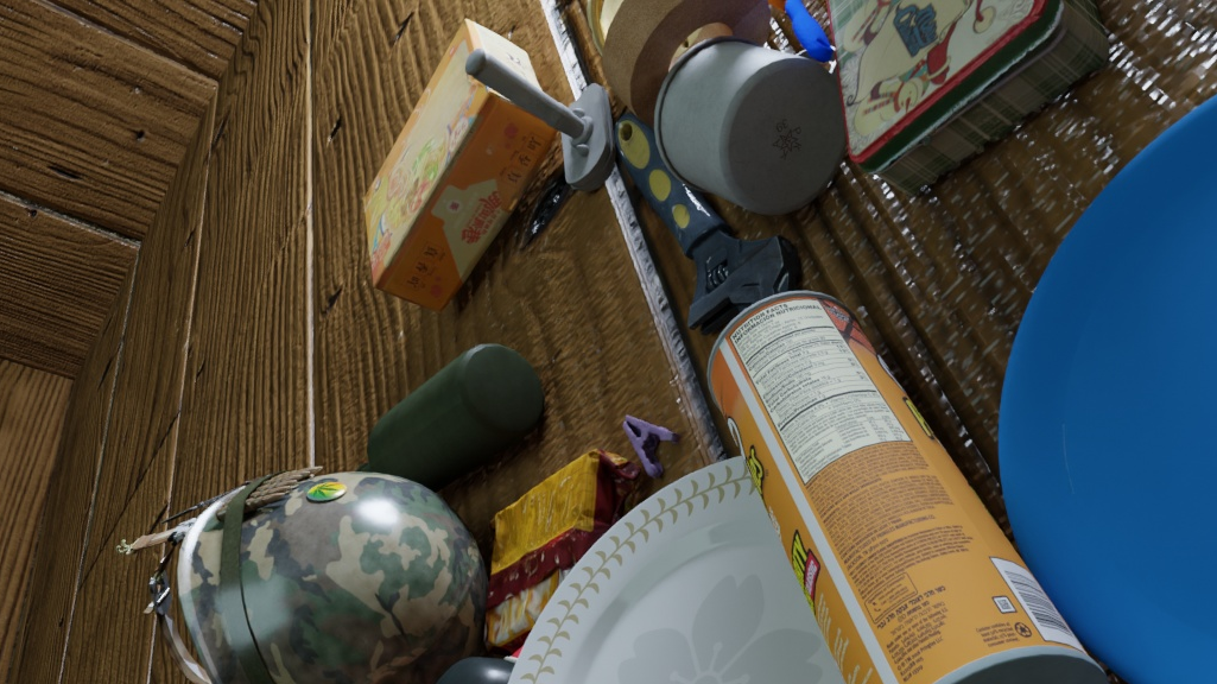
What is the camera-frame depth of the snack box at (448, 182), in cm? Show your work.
Edges: (524, 49), (386, 293)
Actual span across the view ~ 23.5 cm
Apparent span = sqrt((524 - 386)**2 + (293 - 49)**2) = 280 px
Focal length ~ 1090 px
Depth = focal length * actual span / apparent span = 1090 * 23.5 / 280 = 91.5 cm
